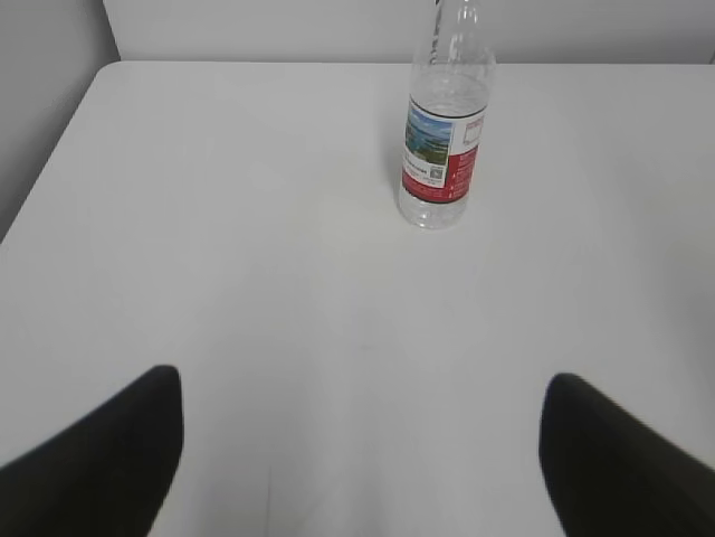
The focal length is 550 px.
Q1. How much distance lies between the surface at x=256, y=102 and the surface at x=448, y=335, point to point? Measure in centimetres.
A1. Roughly 38.0 centimetres

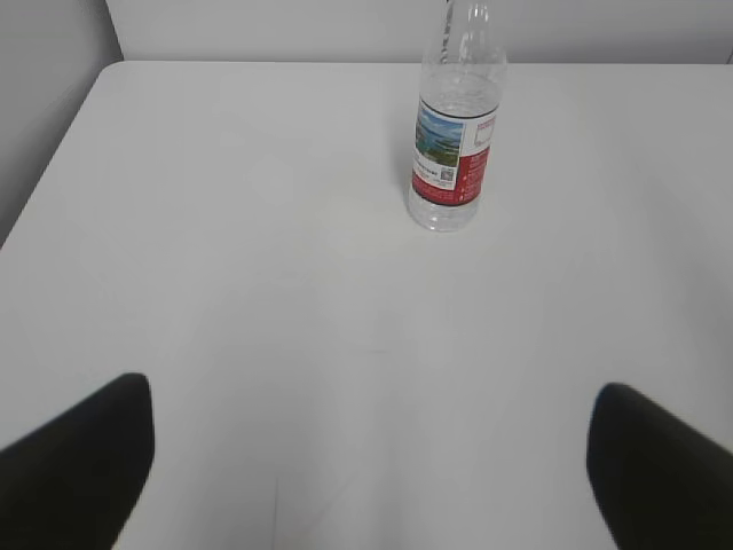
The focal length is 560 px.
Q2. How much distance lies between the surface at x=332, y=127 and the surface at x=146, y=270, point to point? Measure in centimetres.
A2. Roughly 25.9 centimetres

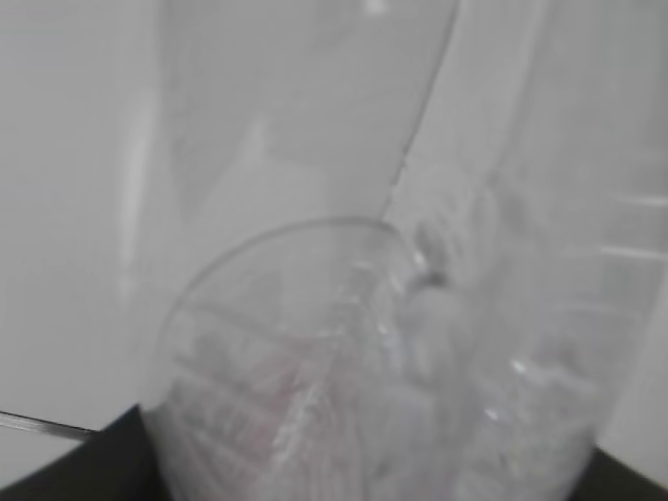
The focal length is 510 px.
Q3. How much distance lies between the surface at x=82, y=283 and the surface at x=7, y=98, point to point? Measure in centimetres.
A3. Roughly 10.2 centimetres

